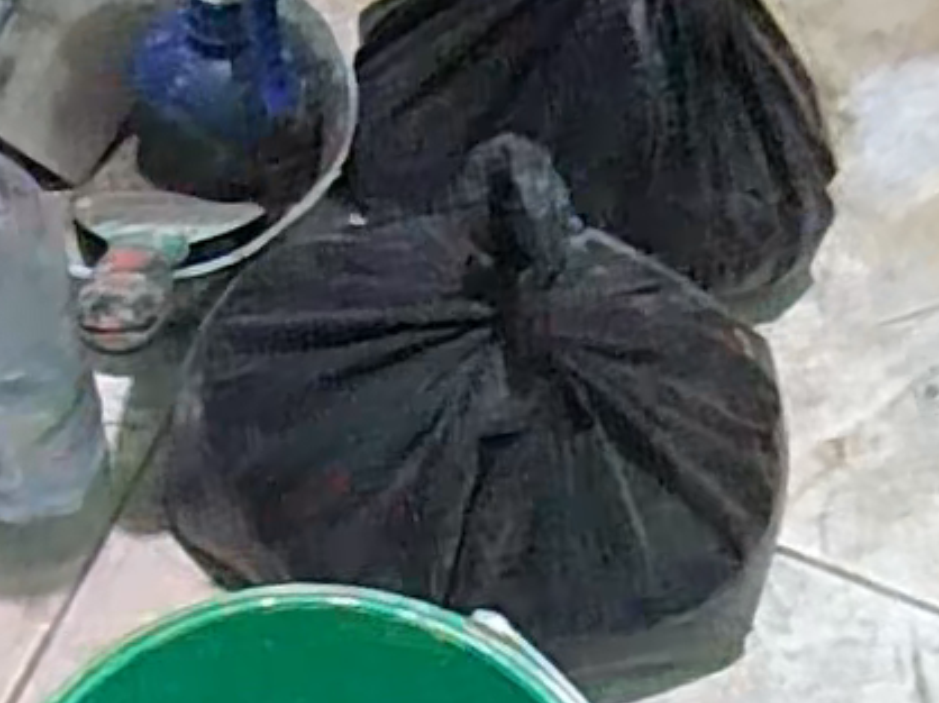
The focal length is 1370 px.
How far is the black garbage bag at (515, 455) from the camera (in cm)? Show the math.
Opposite edges: (204, 321), (784, 502)
Physical size ≈ 23.5 cm
Size in pixels = √((784 - 204)² + (502 - 321)²) = 608 px
Distance = focal length · physical size / size in pixels = 1370 · 23.5 / 608 = 53.0 cm
